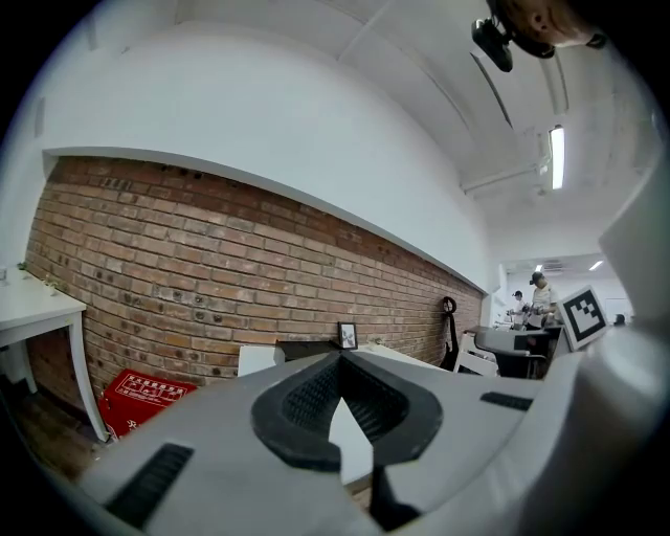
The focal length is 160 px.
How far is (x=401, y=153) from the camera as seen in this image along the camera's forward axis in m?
1.048

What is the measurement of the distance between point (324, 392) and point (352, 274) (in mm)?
818

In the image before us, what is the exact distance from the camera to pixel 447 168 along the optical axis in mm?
1619

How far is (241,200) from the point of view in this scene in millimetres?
616

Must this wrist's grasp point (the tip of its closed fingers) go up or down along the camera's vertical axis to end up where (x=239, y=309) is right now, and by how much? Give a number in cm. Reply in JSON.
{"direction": "down", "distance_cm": 11.5}

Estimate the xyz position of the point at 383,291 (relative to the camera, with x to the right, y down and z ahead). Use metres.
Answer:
(0.310, 0.148, 1.009)

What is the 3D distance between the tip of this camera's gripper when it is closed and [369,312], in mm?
871

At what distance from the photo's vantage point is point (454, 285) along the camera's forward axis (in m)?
1.654

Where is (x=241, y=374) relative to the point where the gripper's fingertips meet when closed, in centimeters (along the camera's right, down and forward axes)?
(-29.4, 26.3, 27.0)

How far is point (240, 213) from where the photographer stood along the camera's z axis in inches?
24.16

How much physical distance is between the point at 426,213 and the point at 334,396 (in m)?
1.389

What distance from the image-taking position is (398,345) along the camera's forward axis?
1.059 metres

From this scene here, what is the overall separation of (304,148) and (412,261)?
3.554 feet

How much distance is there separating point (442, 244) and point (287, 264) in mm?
1300

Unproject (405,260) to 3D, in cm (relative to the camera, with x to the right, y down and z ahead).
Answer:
(52.8, -6.9, 114.9)

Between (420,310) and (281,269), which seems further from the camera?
(420,310)

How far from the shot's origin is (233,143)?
471 mm

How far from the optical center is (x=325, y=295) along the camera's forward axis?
0.795 metres

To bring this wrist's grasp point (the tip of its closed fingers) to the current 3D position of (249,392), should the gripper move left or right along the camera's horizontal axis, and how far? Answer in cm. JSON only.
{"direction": "left", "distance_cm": 4.6}

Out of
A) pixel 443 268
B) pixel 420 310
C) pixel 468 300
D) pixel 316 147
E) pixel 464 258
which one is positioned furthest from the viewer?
pixel 468 300

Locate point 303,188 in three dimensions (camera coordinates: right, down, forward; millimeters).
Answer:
(-142, -340, 619)

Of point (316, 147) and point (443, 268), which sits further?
point (443, 268)

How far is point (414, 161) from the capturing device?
1136 mm

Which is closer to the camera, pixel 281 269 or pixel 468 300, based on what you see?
pixel 281 269

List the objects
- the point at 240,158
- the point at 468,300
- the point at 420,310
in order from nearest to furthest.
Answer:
1. the point at 240,158
2. the point at 420,310
3. the point at 468,300

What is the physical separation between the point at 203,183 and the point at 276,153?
0.356 meters

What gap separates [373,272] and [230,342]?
2.762 feet
